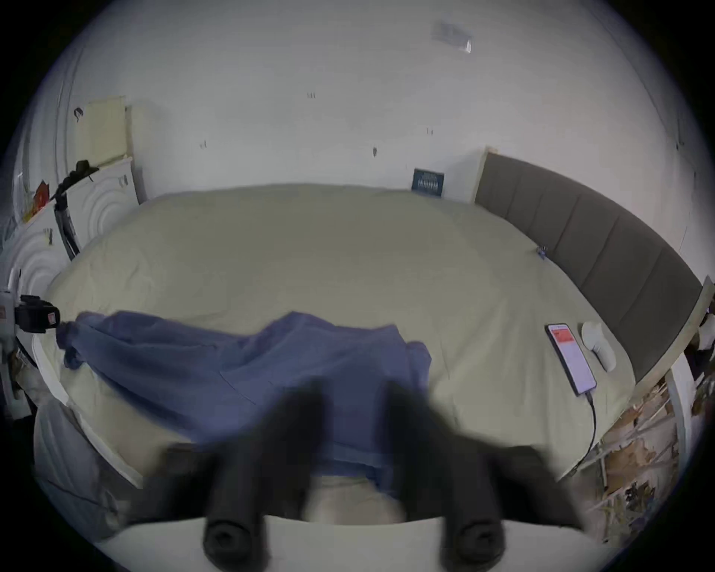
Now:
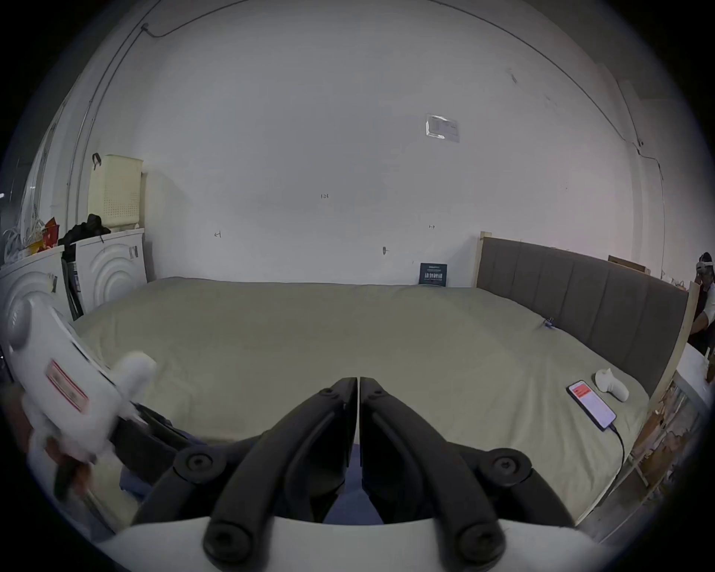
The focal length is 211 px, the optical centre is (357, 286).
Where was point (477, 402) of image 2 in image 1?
[428, 306]
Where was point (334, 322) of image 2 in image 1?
[301, 214]
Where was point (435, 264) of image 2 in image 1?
[431, 172]
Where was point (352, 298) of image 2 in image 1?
[331, 195]
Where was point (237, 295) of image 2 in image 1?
[218, 199]
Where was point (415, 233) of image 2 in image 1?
[410, 137]
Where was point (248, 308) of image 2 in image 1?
[224, 208]
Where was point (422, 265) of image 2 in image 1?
[416, 171]
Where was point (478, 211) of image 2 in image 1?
[485, 126]
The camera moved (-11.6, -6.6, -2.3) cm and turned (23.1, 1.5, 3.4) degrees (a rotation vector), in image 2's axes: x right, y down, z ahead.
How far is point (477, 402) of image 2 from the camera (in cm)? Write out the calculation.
Match in image 1: (428, 306)
Lens distortion: too large to triangulate
Estimated depth: about 32.5 cm
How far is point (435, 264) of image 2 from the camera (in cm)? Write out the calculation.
Match in image 1: (431, 172)
Lens distortion: too large to triangulate
Estimated depth: about 119.7 cm
